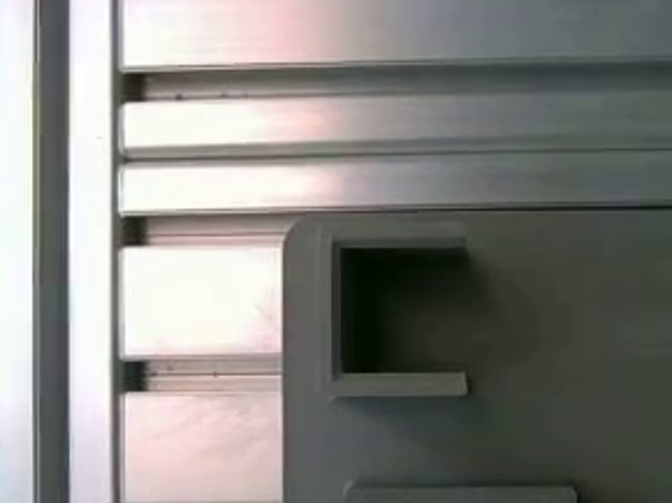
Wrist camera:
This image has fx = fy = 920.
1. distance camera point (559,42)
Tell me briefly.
About 25.4 cm from the camera.
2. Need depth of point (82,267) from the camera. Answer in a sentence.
It's 26.1 cm away.
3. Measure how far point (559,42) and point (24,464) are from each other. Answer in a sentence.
I get 18.7 cm.
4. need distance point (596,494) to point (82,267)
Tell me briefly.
15.2 cm or so.
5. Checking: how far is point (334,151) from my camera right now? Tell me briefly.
Around 25.9 cm.
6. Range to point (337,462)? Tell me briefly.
Somewhere near 24.0 cm.
